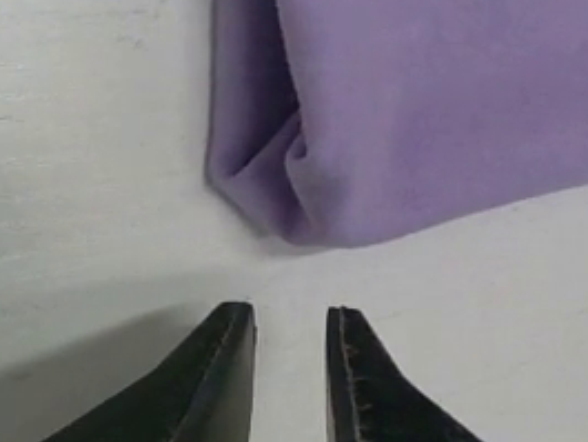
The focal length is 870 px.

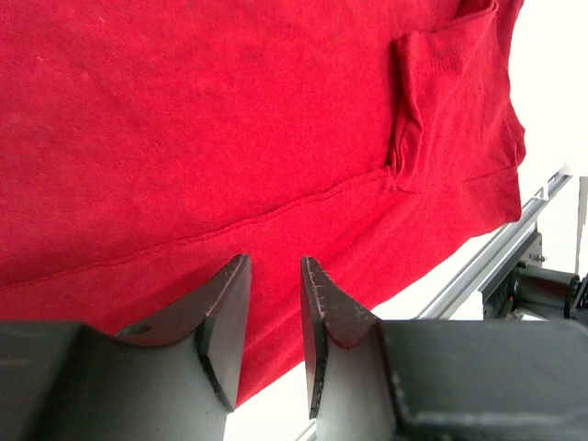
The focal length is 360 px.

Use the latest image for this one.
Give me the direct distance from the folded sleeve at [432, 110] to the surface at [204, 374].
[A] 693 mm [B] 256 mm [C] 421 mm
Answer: [B] 256 mm
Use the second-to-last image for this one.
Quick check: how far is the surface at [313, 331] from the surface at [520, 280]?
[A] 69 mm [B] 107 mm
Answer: [A] 69 mm
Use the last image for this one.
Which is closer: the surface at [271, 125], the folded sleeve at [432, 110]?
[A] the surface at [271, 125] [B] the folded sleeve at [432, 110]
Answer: [A] the surface at [271, 125]
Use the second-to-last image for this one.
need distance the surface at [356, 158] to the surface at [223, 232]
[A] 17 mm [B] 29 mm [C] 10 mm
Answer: [B] 29 mm
